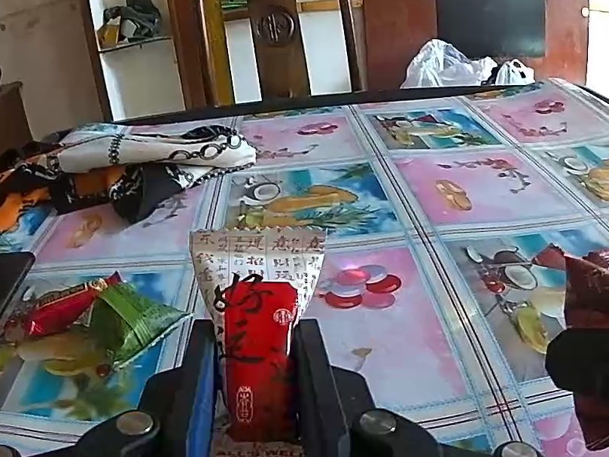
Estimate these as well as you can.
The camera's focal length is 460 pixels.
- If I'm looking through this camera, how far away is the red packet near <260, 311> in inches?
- 4 inches
